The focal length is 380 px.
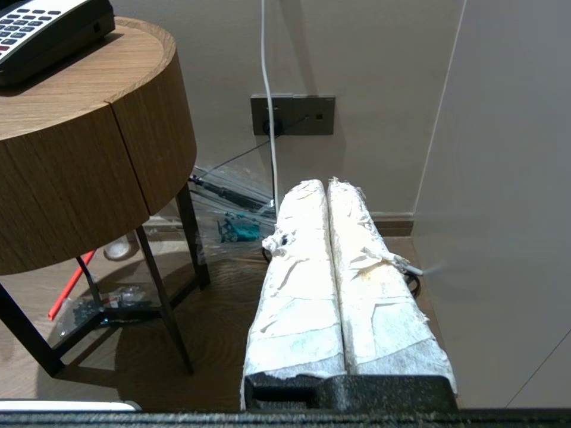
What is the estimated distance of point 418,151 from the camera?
87.9cm

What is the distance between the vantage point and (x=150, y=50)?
454 millimetres

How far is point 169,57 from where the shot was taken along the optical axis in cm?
43.5

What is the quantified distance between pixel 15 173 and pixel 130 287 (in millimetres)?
631

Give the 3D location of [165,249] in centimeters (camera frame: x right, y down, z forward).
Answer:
(-31.3, 9.3, 101.3)

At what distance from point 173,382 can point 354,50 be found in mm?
720

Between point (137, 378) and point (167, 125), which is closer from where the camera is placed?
point (167, 125)

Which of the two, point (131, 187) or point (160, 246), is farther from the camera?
point (160, 246)

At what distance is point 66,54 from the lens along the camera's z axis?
44.5 cm

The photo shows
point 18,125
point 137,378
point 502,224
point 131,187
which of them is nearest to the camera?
point 18,125

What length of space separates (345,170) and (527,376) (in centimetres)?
55.7

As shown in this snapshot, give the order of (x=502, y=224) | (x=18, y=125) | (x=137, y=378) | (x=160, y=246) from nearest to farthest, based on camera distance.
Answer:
(x=18, y=125) < (x=502, y=224) < (x=137, y=378) < (x=160, y=246)

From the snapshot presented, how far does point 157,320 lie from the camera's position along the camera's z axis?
0.849 metres

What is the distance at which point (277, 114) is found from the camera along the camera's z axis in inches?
32.22

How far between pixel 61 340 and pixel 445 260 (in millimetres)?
785

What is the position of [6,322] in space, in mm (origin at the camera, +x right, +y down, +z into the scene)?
(-458, 179, 636)

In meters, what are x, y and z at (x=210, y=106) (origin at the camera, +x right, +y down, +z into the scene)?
(-0.158, -0.226, 0.813)

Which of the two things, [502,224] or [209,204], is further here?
[209,204]

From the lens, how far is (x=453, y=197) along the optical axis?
73.8 cm

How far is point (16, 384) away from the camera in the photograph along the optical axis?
751 mm

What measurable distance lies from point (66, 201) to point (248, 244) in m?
0.488

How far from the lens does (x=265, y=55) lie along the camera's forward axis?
0.732 metres

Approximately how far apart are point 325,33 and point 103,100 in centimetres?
46.6
